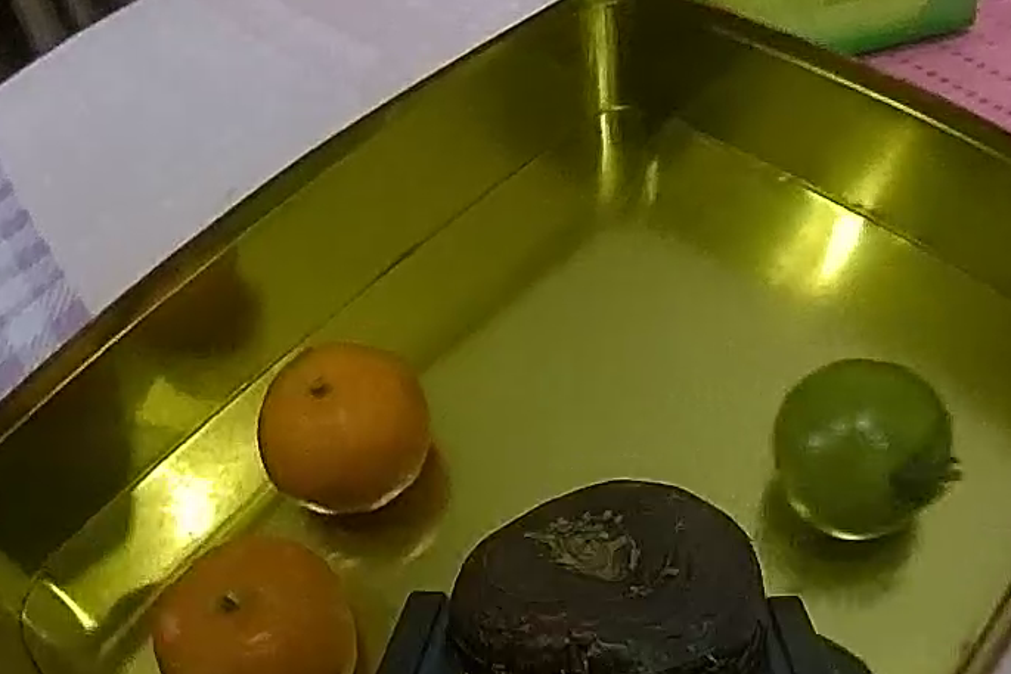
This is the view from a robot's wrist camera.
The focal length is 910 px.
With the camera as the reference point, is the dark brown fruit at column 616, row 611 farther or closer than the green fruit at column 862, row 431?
closer
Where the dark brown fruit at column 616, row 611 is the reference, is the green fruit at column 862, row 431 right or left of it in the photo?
right
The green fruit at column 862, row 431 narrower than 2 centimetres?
nope
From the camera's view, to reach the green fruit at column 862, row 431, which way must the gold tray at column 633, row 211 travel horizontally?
right
